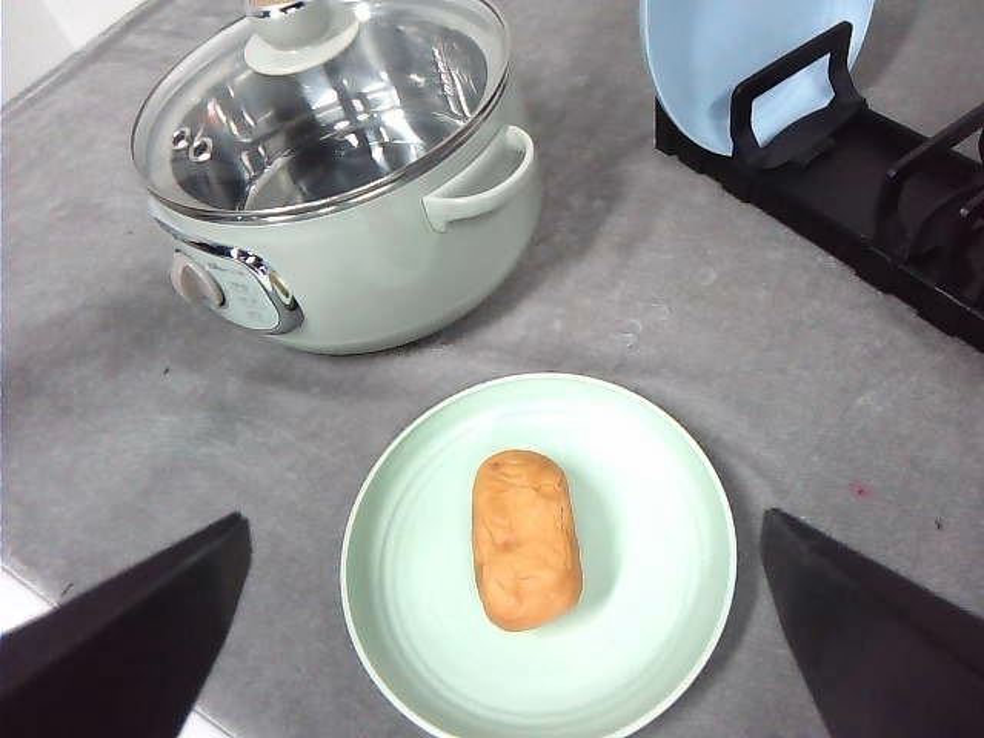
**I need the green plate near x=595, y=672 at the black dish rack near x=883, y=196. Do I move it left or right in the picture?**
right

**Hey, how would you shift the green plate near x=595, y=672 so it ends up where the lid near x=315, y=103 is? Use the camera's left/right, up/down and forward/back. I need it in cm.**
left 18.6 / up 34.3 / forward 19.7

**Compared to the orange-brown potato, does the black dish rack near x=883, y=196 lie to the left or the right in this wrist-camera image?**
right

